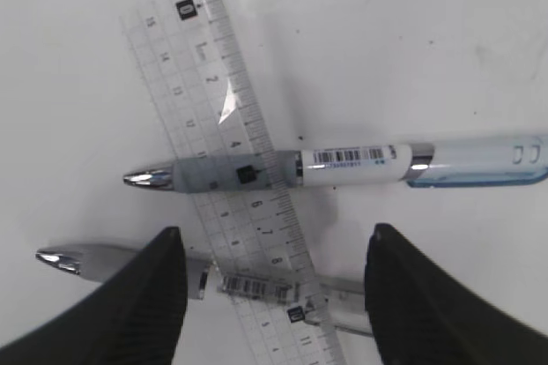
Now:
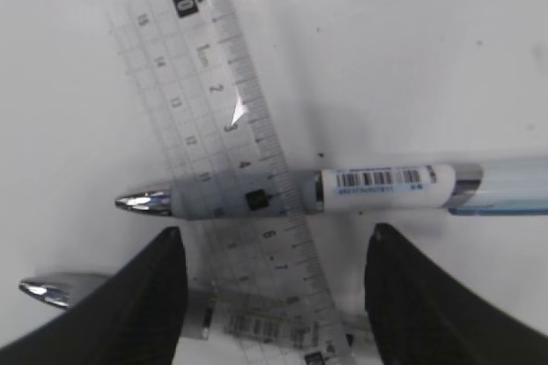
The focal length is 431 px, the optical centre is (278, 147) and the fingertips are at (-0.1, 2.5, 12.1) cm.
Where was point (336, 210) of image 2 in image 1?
[313, 184]
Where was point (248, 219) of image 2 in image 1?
[239, 191]
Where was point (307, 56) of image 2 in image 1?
[288, 53]
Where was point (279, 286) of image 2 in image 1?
[265, 248]
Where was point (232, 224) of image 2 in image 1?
[224, 195]
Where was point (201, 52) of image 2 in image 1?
[199, 48]
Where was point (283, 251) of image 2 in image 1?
[268, 218]
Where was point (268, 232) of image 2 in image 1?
[256, 202]
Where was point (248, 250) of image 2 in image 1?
[239, 218]
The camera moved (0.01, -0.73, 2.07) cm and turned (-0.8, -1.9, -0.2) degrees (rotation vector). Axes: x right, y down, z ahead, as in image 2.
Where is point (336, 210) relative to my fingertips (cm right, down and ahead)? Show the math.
Match in image 1: (313, 184)
Lens distortion: small
Corrected for the turn = (313, 184) rotated by (0.8, 1.9, 0.2) degrees = (327, 178)
Shift in y = 178 - 210 = -32 px
Pixels from centre = 178 - 147 = 31 px
Depth = (focal length · move down - pixels from centre · move ahead) / shift = (431 · (-0.73) - 31 · 2.07) / (-32) = (-314.63 - 64.17) / (-32) = -378.8 / (-32) = 11.8 cm
Right of the camera = (x - centre x) · depth / focal length = (336 - 278) · 11.8 / 431 = 1.6 cm
Down from the camera = (y - centre y) · depth / focal length = (210 - 147) · 11.8 / 431 = 1.7 cm
Offset = (right, down, depth) - fingertips = (1.6, 1.7, 11.8) - (-0.1, 2.5, 12.1) = (1.7, -0.8, -0.3) cm
Between the fingers? yes
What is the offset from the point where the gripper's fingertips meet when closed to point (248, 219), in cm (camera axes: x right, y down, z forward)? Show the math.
Match in image 1: (239, 191)
Lens distortion: small
Corrected for the turn = (239, 191) rotated by (0.8, 1.9, 0.2) degrees = (253, 185)
Shift in y = 185 - 219 = -34 px
Pixels from centre = 185 - 147 = 38 px
Depth = (focal length · move down - pixels from centre · move ahead) / shift = (431 · (-0.73) - 38 · 2.07) / (-34) = (-314.63 - 78.66) / (-34) = -393.29 / (-34) = 11.6 cm
Right of the camera = (x - centre x) · depth / focal length = (248 - 278) · 11.6 / 431 = -0.8 cm
Down from the camera = (y - centre y) · depth / focal length = (219 - 147) · 11.6 / 431 = 1.9 cm
Offset = (right, down, depth) - fingertips = (-0.8, 1.9, 11.6) - (-0.1, 2.5, 12.1) = (-0.7, -0.6, -0.5) cm
Between the fingers? yes
